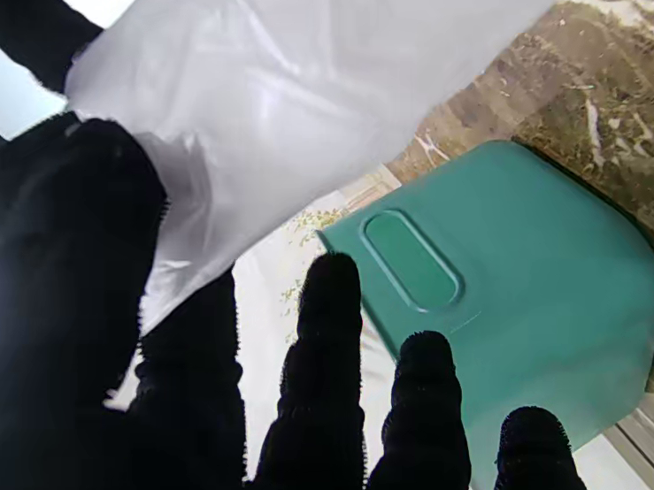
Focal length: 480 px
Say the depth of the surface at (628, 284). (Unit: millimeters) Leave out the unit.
258
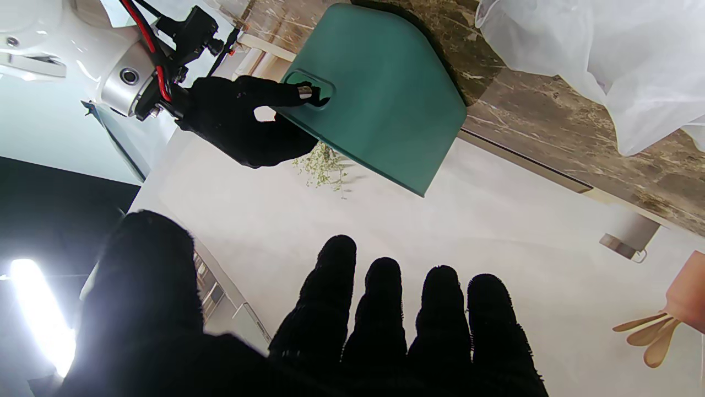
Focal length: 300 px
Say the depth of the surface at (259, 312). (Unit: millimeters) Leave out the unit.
758
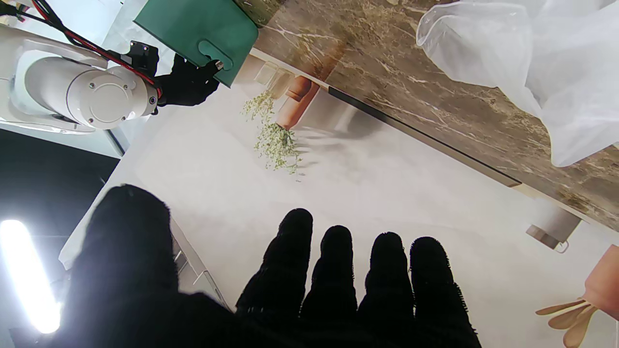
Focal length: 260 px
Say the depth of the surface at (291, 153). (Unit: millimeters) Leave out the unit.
741
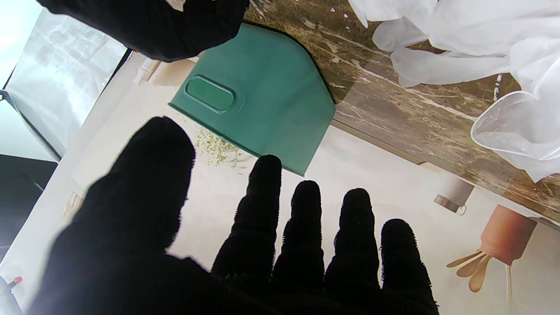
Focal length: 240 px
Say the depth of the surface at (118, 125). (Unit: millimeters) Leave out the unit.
909
